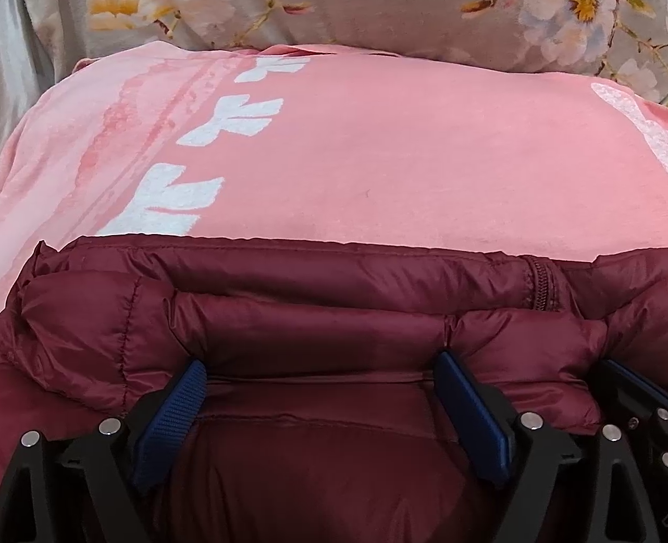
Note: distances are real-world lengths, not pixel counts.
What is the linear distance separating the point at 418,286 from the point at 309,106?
0.873ft

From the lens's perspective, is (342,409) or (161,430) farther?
(342,409)

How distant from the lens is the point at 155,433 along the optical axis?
6.9 centimetres

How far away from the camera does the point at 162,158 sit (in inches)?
10.24

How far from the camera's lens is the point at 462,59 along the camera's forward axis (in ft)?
1.31

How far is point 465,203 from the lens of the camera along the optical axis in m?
0.20

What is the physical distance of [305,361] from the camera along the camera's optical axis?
0.11m

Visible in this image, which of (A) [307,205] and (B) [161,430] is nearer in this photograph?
(B) [161,430]

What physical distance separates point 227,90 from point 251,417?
384 mm

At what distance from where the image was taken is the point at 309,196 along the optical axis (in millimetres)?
209

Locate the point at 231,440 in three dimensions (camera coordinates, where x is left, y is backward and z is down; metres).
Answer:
(0.033, -0.090, 0.055)

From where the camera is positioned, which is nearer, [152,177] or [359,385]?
[359,385]

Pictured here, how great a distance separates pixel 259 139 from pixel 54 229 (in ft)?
0.73

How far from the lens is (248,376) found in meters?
0.11

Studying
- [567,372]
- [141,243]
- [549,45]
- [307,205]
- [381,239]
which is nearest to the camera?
[567,372]

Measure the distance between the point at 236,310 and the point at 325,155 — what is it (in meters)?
0.17

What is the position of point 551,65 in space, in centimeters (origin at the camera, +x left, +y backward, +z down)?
(-37.7, -36.5, -34.7)

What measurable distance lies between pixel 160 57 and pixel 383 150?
1.360 feet

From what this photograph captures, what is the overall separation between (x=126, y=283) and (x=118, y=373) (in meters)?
0.03

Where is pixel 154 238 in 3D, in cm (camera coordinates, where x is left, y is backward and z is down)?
(7.3, -11.6, -1.3)

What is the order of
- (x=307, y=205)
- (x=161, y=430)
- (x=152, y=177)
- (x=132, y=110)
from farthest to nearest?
(x=132, y=110), (x=152, y=177), (x=307, y=205), (x=161, y=430)

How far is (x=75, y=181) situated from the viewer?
0.859 feet

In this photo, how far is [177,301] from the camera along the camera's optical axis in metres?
0.10
